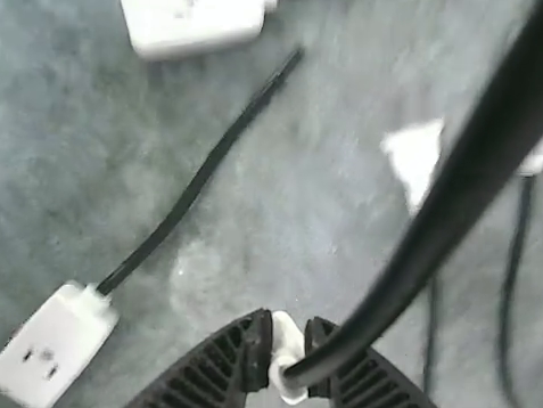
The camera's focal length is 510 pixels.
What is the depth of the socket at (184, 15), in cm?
18.0
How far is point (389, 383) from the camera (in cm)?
10.4
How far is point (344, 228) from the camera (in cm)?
22.6
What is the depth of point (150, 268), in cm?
22.6
